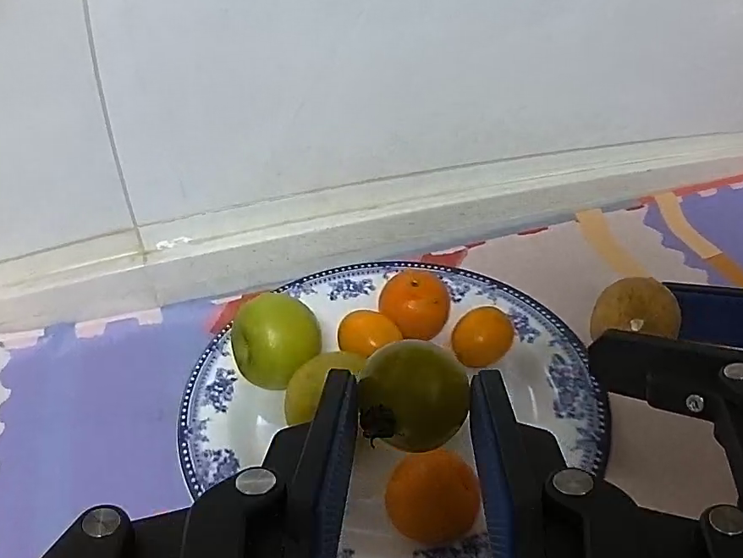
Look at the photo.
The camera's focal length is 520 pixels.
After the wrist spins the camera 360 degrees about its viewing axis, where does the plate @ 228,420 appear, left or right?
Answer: Left
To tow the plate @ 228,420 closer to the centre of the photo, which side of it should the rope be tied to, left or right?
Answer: Right
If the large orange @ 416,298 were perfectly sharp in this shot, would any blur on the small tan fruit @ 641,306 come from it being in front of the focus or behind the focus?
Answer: In front of the focus
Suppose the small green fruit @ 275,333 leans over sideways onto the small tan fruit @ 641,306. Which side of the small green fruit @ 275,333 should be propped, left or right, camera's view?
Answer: Right
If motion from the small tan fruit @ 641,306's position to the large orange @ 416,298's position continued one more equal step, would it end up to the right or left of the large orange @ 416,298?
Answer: Left
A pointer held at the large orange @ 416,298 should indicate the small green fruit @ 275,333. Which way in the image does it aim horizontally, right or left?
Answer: Left
